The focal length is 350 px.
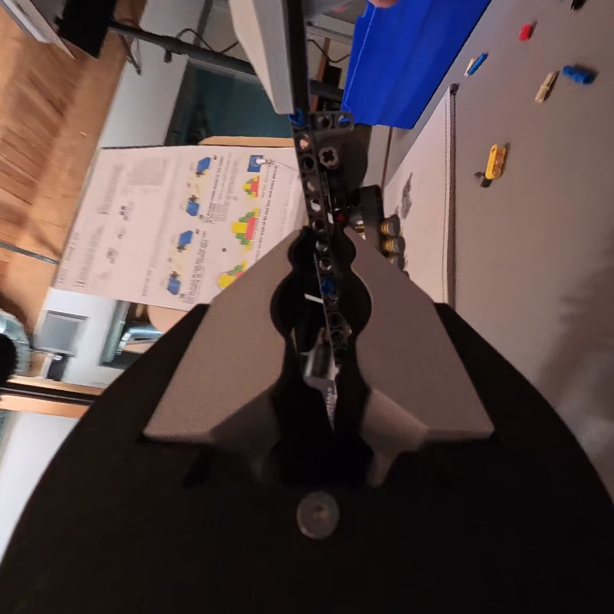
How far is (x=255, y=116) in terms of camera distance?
439.8 cm

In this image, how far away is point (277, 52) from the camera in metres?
0.091

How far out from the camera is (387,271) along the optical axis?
107mm

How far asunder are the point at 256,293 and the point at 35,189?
4774 mm

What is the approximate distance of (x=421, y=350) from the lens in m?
0.082

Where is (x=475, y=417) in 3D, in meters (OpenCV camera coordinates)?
(0.033, 0.021, 0.068)

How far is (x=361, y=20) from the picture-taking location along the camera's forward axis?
48.8 cm

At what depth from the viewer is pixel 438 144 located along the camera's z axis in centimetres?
34.3

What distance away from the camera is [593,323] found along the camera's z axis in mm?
149

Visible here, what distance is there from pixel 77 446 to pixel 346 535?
49mm

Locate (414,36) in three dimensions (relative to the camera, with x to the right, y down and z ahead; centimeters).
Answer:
(11.2, -28.2, 32.6)

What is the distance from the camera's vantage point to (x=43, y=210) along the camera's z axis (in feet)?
12.302

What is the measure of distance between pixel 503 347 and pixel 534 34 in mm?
219

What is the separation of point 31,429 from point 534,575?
4.523m

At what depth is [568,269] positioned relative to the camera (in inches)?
6.57

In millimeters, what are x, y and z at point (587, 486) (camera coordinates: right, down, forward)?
(46, 29, 58)

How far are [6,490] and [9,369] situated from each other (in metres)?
2.750
